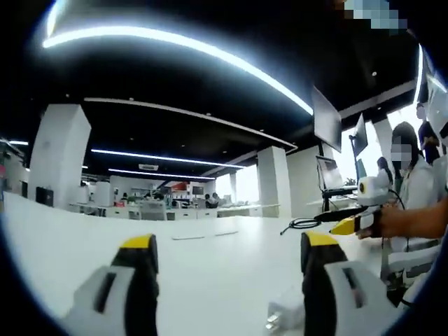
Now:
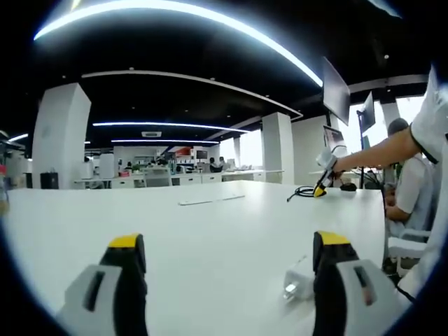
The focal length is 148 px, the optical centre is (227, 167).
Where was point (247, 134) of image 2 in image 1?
[243, 169]
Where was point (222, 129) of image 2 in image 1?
[218, 165]
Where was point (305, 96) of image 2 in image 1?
[298, 128]
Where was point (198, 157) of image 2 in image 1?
[194, 192]
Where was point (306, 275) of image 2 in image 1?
[290, 307]
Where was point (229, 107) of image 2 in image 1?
[225, 143]
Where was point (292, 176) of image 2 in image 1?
[289, 210]
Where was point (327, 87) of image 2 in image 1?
[318, 116]
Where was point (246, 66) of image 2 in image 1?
[240, 101]
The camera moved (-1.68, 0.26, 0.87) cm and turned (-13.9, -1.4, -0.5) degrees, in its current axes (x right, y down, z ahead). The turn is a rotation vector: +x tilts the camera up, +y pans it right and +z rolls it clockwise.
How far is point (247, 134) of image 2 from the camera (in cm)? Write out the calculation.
In image 1: (243, 169)
Lens distortion: small
Corrected for the turn = (243, 169) rotated by (13.9, 1.4, 0.5) degrees = (247, 133)
Parallax in y = 133 − 134 = -1 px, too small to triangulate
Depth by eye ≈ 634.7 cm
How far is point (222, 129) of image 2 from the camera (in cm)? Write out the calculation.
In image 1: (218, 165)
Lens distortion: small
Corrected for the turn = (218, 165) rotated by (13.9, 1.4, 0.5) degrees = (222, 128)
Parallax in y = 128 − 129 = -1 px, too small to triangulate
Depth by eye ≈ 605.8 cm
